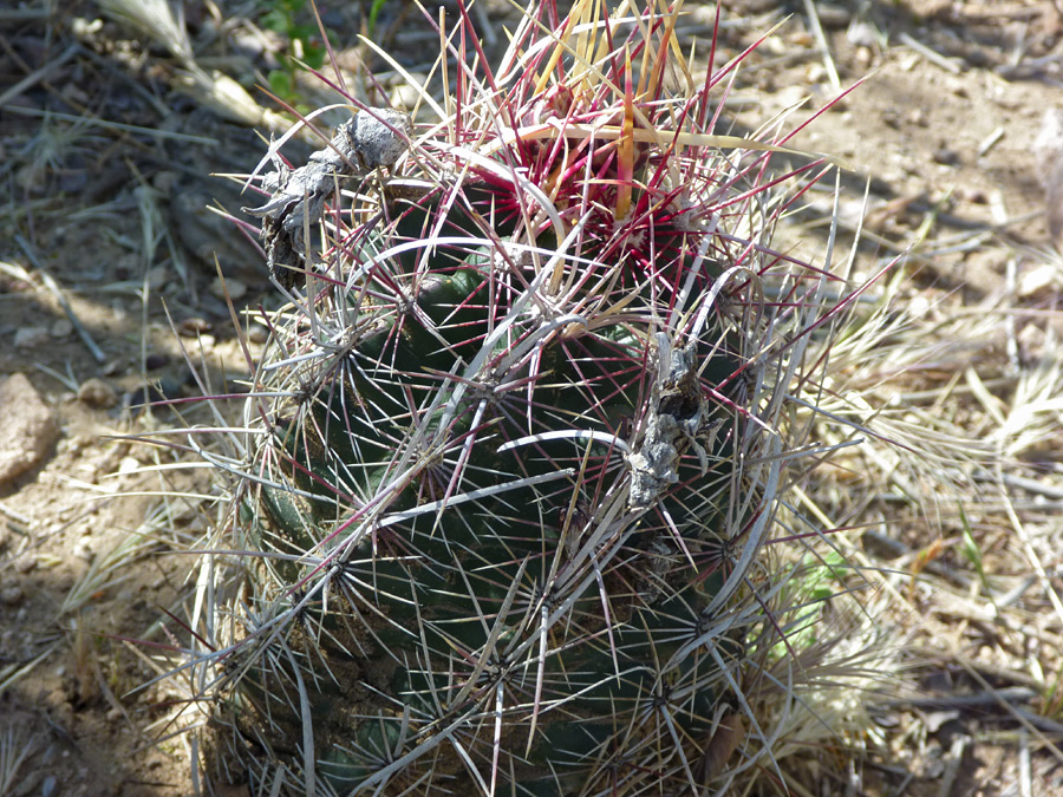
Tell me whether the dry plant stem @ column 60, row 299 is closer to the camera than the gray dried debris on cactus @ column 321, row 182. Return a boolean.
=> False
I'm checking: the surface at column 510, row 653 further than 42 centimeters from the camera? Return a boolean.
=> False
How far is the surface at column 122, row 551 from me, looking through this camera?
=> 32.0 centimeters
In three-dimensional space, how far apart are the surface at column 567, row 159 and the dry plant stem @ column 60, row 299?
=> 18.7 centimeters
Please compute the straight-line distance between the gray dried debris on cactus @ column 321, row 182 and the surface at column 52, row 495.
=> 13.4 centimeters
Who is nearer to the camera, the surface at column 52, row 495 or the surface at column 567, row 159?
=> The surface at column 567, row 159
need distance the surface at column 510, row 653 to the surface at column 122, row 551
=> 11.3 centimeters
